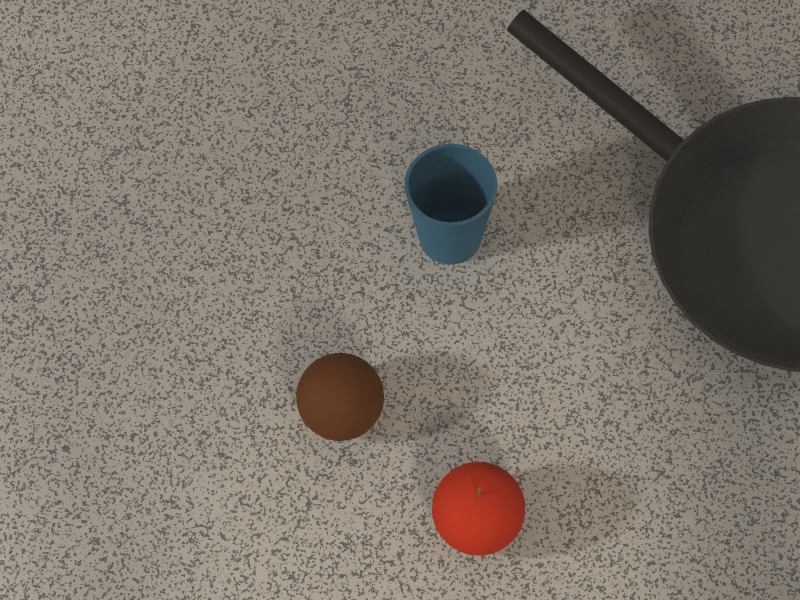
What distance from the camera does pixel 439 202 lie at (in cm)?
175.0

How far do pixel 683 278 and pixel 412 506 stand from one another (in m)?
0.285

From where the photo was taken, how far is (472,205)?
5.720ft

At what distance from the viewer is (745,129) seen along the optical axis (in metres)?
1.763

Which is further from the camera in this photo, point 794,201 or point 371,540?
point 794,201

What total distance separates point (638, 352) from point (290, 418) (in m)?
0.275

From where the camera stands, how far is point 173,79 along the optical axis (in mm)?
1823

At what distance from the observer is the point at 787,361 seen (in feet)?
5.564

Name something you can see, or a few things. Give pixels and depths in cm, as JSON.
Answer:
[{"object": "ball", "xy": [340, 396], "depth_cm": 163.0}]

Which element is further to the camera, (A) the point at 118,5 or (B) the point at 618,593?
(A) the point at 118,5

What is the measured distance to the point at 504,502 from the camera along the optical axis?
1598 mm

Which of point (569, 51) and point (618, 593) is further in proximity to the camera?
point (569, 51)

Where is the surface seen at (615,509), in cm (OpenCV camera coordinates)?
(16.3, 15.8, 165.7)

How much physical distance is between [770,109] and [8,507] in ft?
2.215

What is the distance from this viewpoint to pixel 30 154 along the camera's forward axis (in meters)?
1.795

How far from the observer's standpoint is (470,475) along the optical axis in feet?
5.269

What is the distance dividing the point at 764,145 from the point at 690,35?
123 mm

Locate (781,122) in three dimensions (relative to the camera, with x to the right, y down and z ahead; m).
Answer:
(0.306, -0.143, 1.764)
